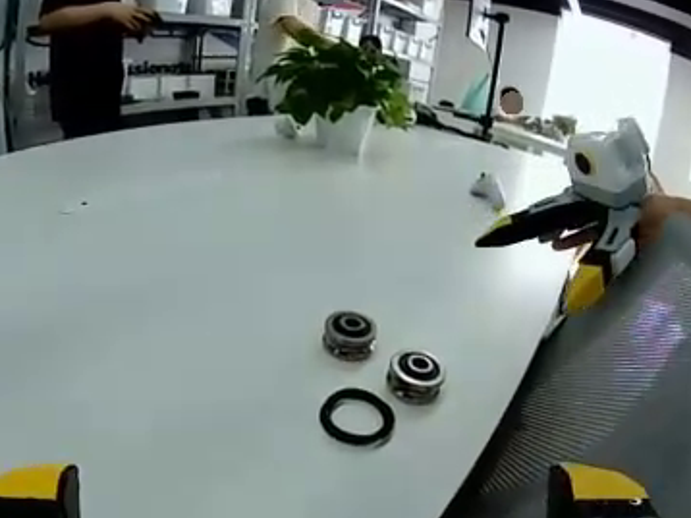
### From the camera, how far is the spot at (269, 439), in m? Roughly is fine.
0.23m.

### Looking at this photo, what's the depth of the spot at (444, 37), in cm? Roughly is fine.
520cm.

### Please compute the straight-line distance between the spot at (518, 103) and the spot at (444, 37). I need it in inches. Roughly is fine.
63in.

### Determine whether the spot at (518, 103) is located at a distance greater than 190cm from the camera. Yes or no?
Yes.

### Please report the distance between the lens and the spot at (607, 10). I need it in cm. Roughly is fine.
392cm.

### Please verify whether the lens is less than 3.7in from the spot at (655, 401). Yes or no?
No.

